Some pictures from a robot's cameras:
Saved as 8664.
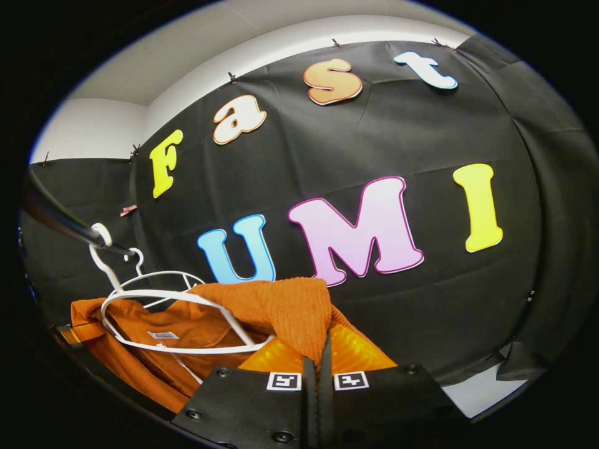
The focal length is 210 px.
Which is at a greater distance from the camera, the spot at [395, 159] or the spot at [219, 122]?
The spot at [219, 122].
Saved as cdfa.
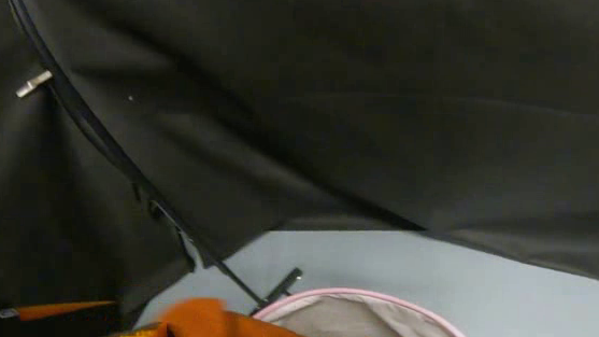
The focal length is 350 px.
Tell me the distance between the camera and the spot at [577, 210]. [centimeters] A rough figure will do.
62 centimetres.
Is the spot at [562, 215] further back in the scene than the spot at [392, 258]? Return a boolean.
False
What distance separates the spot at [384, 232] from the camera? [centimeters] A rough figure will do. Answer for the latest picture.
99 centimetres.
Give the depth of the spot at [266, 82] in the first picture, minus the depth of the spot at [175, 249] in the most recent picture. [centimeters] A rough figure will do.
-49 centimetres.
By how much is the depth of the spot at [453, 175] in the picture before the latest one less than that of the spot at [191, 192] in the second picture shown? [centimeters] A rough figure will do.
61 centimetres.
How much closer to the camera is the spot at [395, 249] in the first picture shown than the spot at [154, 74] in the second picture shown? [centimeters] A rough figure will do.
24 centimetres.
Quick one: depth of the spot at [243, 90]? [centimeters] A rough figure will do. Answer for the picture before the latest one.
67 centimetres.
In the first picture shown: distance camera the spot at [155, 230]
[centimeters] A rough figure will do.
81 centimetres.
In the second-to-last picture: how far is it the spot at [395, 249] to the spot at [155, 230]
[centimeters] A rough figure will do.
102 centimetres.
